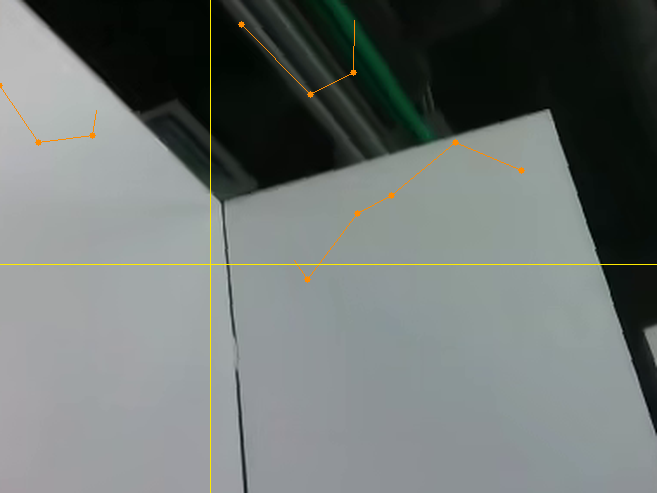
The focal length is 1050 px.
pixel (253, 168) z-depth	344.2 cm
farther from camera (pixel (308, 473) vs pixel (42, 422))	pixel (308, 473)
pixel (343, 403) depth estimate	107.3 cm
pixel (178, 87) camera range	309.1 cm
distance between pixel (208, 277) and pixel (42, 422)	37.8 cm
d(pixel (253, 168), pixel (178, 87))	45.2 cm
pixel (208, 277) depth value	112.7 cm
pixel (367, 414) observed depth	106.1 cm
